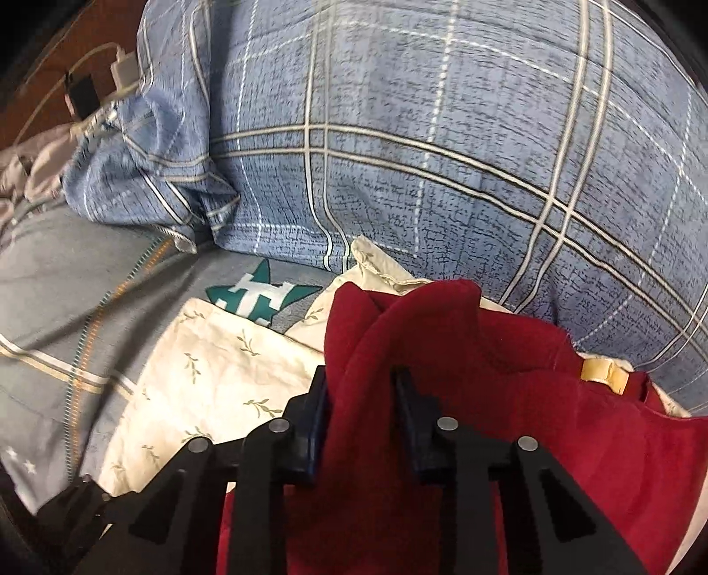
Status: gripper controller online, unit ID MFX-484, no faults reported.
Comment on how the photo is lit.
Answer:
The light is soft and fairly even, with darker areas towards the corners.
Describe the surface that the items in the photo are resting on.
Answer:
They appear to be on a bed or similar soft surface covered with a grey patterned sheet.
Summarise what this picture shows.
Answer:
A black two-fingered gripper reaches towards a dark red cloth lying on cream fabric with a leafy print, with blue plaid and grey bedding around it.
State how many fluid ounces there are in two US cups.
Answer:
Two US cups contain 16 US fluid ounces.
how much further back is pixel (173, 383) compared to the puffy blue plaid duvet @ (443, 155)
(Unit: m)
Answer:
0.034 metres
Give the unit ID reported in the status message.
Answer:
MFX-484
